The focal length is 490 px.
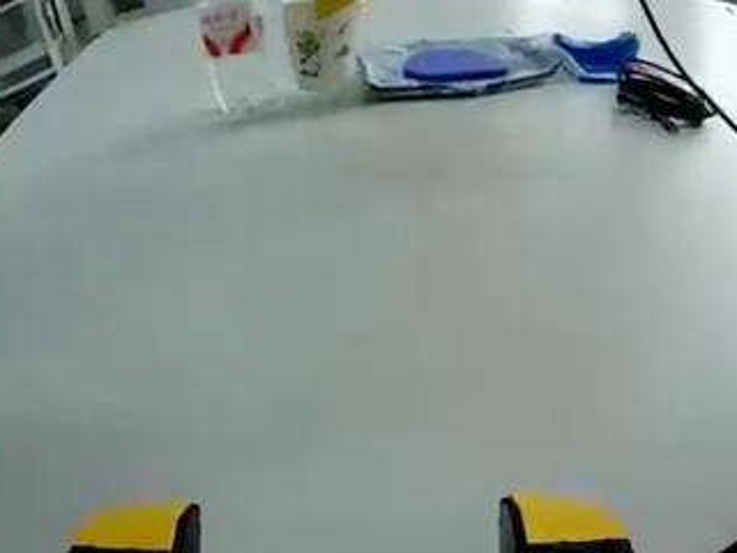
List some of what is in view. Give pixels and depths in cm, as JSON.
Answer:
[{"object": "blue lid", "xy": [457, 65], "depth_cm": 44.6}]

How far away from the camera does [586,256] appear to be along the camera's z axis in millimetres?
256

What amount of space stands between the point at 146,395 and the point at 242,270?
0.089 metres

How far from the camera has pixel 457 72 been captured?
43.2 cm

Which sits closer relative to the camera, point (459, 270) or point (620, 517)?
point (620, 517)

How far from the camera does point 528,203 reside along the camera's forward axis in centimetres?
29.5

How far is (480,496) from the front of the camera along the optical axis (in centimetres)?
16.6

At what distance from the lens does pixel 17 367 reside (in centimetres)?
22.0

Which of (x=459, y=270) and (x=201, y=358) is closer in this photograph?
(x=201, y=358)

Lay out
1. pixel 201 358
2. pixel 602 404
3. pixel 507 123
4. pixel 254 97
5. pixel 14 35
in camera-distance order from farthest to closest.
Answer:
1. pixel 14 35
2. pixel 254 97
3. pixel 507 123
4. pixel 201 358
5. pixel 602 404

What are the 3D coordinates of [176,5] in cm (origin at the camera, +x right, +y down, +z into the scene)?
(-45.6, -65.8, 97.7)

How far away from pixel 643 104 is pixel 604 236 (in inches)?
8.47

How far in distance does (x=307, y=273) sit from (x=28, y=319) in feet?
0.590

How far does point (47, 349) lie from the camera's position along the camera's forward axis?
0.752ft

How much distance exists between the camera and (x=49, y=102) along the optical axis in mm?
558

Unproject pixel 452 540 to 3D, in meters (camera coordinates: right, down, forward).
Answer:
(0.031, 0.094, 0.154)

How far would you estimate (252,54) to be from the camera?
1.219 feet
